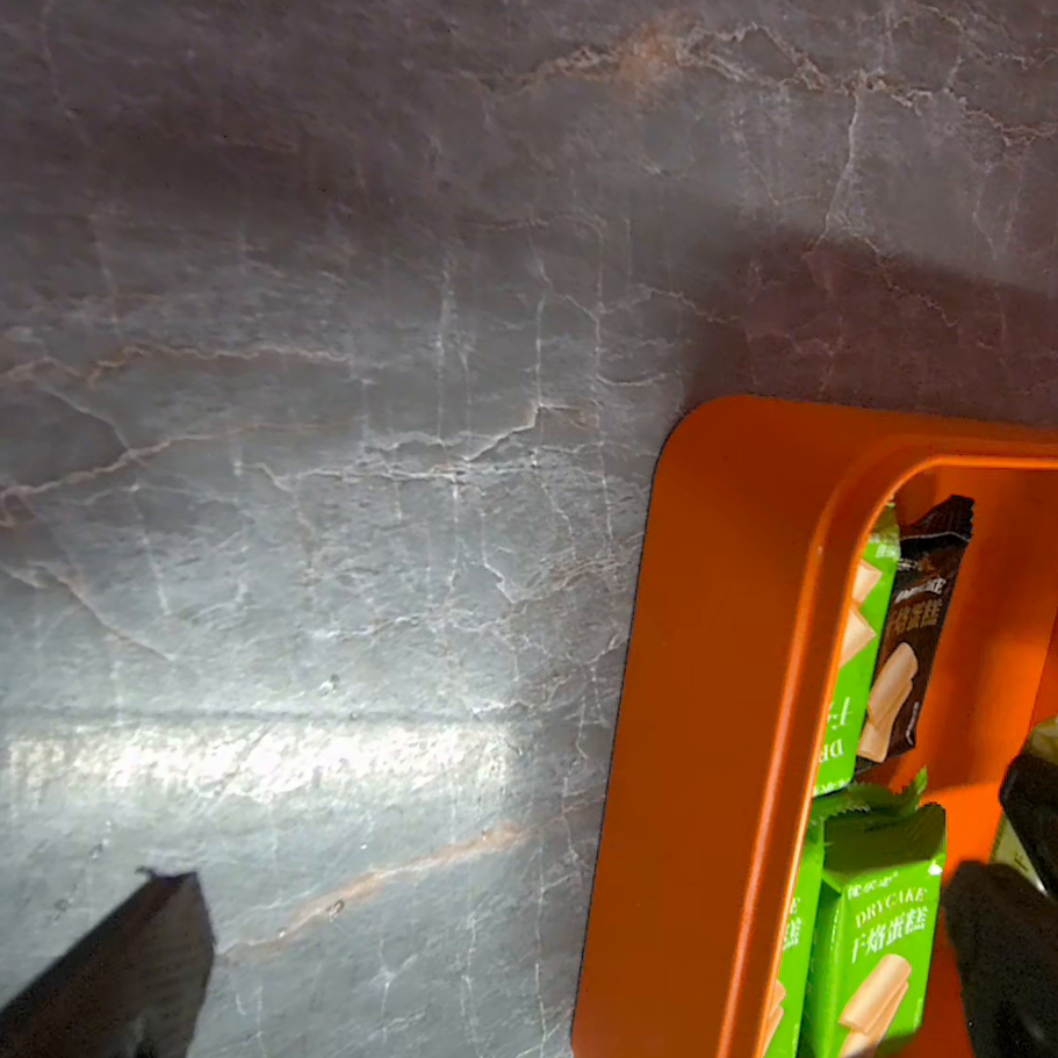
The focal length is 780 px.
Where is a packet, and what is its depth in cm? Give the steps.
Pixel: (933, 545)
Opposite edges: (874, 764), (945, 499)
Apparent size = sqrt((945 - 874)^2 + (764 - 499)^2) = 274 px
Actual size: about 7.2 cm
Depth = focal length * actual size / apparent size = 780 * 7.2 / 274 = 20.5 cm
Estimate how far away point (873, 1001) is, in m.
0.224
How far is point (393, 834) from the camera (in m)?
0.173
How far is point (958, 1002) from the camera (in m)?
0.261
